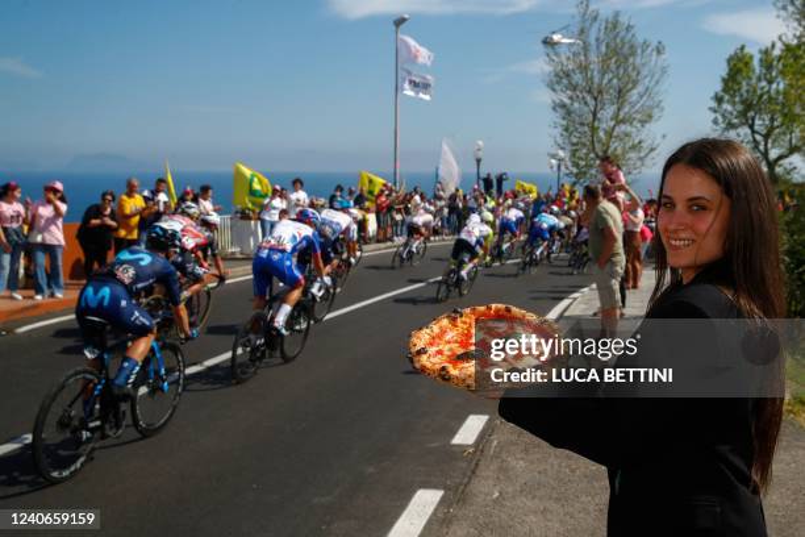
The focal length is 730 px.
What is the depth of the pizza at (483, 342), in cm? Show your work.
Edges: (408, 346), (559, 346)
True size ≈ 36.6 cm
Size in the image = 559 - 408 = 151 px
Depth = focal length × true size / size in the image = 730 × 36.6 / 151 = 176.9 cm
